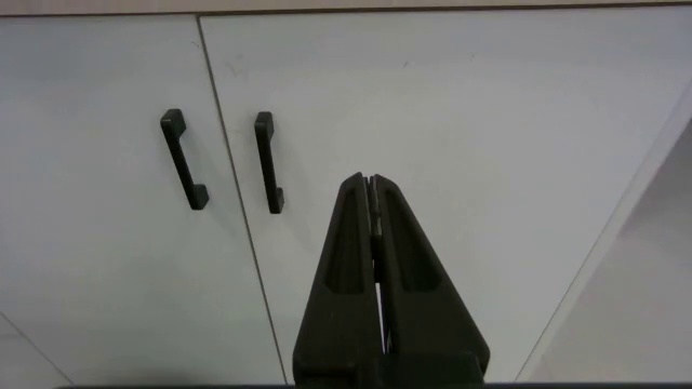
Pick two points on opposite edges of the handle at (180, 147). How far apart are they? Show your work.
Actual span ~ 9.7 cm
Edges: (168, 111), (201, 209)
Span in the image = sqrt((201 - 168)**2 + (209 - 111)**2) = 103 px
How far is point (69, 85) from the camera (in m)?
0.301
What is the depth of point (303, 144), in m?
0.336
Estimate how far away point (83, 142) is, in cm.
33.9
